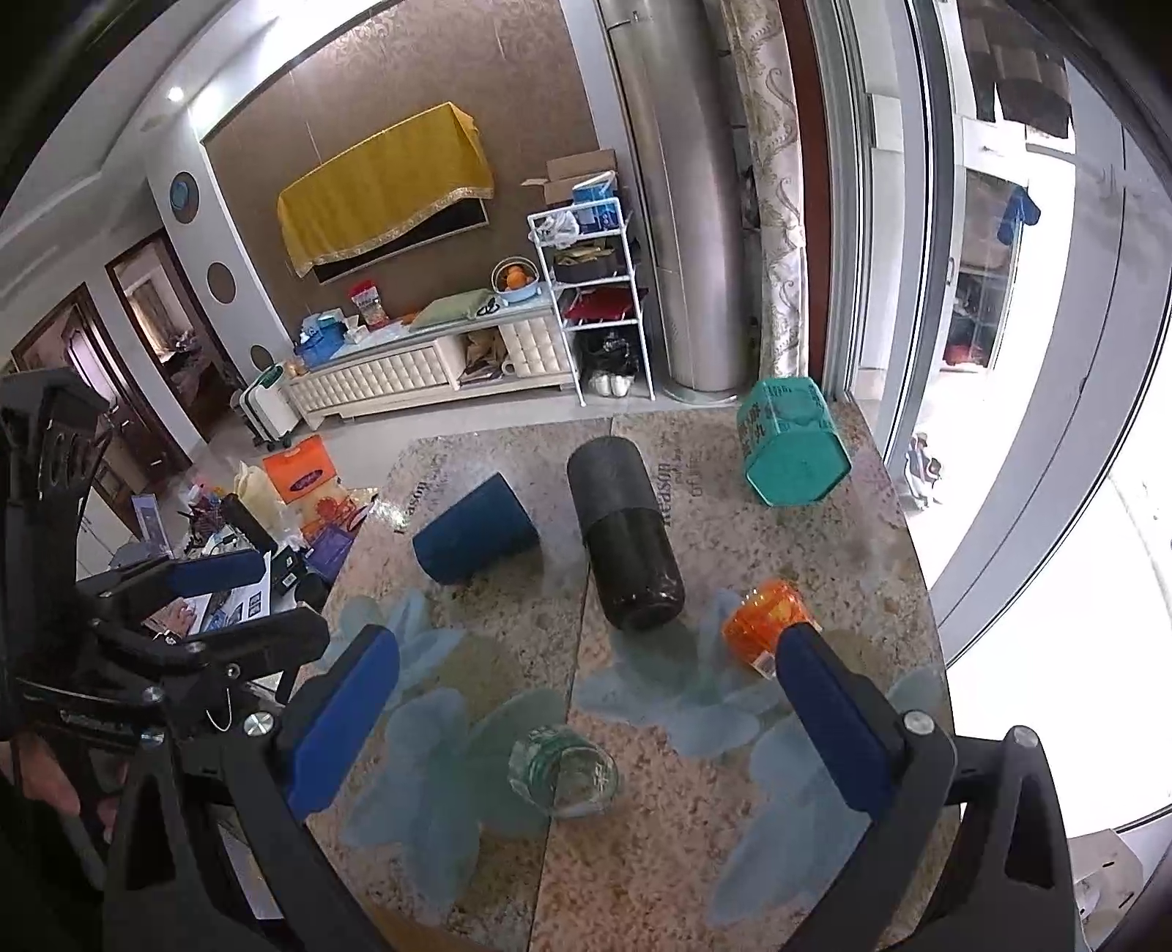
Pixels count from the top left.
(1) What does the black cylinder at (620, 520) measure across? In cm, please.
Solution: About 6.7 cm.
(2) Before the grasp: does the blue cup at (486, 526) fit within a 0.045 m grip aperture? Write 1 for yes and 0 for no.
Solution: 0
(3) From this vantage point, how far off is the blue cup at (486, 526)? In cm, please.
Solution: Estimated at 41.8 cm.
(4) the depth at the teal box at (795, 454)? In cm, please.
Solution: Roughly 37.3 cm from the viewpoint.
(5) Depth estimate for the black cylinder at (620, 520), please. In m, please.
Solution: I'd estimate 0.367 m.
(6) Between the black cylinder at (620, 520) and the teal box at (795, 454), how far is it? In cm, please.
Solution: It comes to 16.9 cm.
